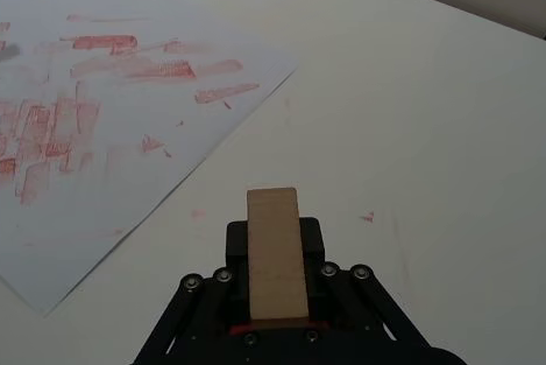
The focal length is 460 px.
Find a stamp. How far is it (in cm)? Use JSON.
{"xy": [274, 253], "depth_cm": 14.3}
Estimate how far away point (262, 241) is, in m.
0.146
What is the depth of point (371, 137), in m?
0.278
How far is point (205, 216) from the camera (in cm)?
23.2
